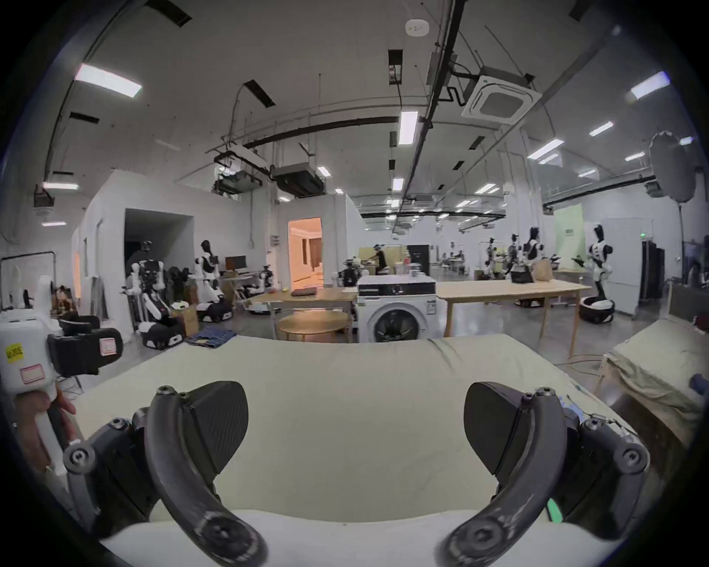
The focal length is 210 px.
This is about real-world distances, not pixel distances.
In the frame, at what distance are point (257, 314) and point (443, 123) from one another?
24.034 ft

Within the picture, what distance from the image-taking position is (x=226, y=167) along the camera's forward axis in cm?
414.0

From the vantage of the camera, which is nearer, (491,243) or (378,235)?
(491,243)

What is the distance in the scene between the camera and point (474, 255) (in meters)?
6.789

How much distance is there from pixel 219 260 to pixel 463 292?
5.571 m

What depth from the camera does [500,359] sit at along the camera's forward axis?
754mm

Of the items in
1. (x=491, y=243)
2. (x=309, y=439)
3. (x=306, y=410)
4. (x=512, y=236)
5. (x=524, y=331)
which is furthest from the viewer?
(x=491, y=243)

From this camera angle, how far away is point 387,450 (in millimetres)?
406

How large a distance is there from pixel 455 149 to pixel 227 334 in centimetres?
886.0

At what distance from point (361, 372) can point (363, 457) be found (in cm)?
42.7

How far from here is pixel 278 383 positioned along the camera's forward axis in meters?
0.722

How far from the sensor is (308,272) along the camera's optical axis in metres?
7.191

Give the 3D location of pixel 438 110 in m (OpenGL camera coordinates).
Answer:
(2.313, 4.804, -4.189)

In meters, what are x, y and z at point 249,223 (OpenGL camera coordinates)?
(-3.265, 1.866, -5.811)

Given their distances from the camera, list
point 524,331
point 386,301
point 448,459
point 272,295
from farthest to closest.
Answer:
1. point 524,331
2. point 272,295
3. point 386,301
4. point 448,459

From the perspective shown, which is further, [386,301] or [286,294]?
[286,294]

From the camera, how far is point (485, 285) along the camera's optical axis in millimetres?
1719

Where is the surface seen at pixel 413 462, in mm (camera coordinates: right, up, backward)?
(136, -414, -358)

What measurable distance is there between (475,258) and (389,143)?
17.033ft

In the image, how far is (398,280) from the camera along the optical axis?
1534mm

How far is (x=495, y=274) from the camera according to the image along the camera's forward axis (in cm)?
518.9

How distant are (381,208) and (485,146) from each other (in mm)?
4974
